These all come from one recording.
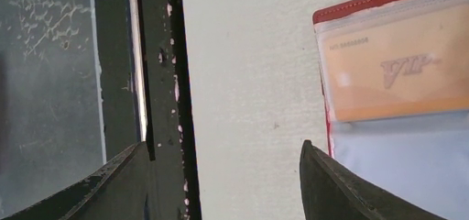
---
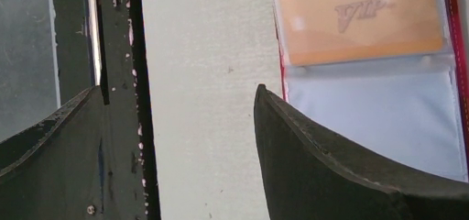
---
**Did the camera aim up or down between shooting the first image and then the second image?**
Down

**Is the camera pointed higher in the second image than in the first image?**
No

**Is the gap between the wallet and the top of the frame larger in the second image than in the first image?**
No

